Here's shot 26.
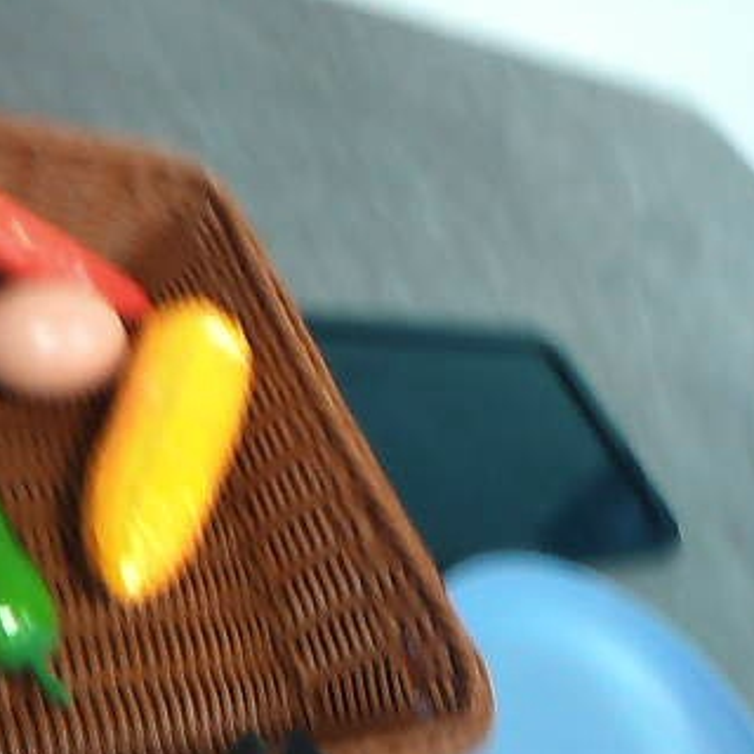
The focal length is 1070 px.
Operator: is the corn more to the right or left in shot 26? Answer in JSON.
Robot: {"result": "left"}
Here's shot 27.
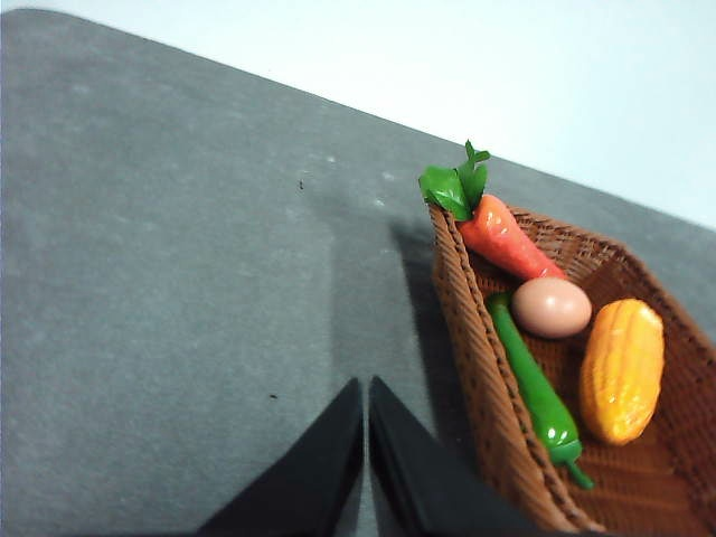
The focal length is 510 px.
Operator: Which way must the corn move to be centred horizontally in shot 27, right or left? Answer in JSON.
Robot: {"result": "left"}
